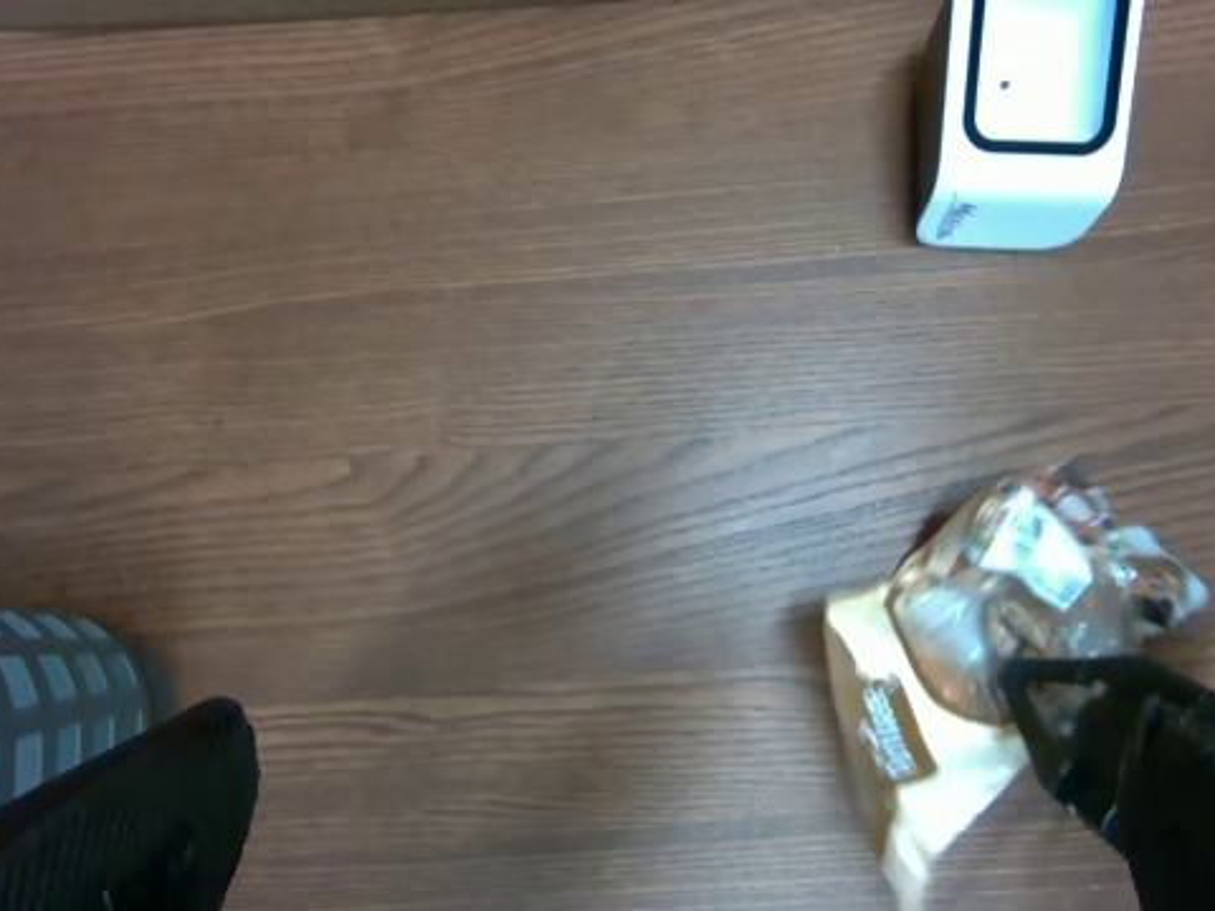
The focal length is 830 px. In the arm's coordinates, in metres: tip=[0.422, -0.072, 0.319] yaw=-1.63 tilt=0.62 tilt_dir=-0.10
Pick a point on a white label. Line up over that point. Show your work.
White label: at (1034, 530)
Where the gripper would land: (654, 633)
Offset right in the image ~ 0.162 m
Offset up in the image ~ 0.049 m
Image right, in the arm's axes = (cos(yaw), sin(yaw)) = (cos(-1.63), sin(-1.63)) = (-0.059, -0.998)
Image up, in the arm's axes = (-sin(yaw), cos(yaw)) = (0.998, -0.059)
Move = offset right * image right + offset up * image up = 0.162 * (-0.059, -0.998) + 0.049 * (0.998, -0.059) = (0.039, -0.165) m
Goal = tip + move = (0.422, -0.072) + (0.039, -0.165) = (0.461, -0.237) m
Distance to move = sqrt(0.039**2 + (-0.165)**2) = 0.170 m
Lined up to begin with (within 0.02 m)? 0.170 >= 0.02, so no
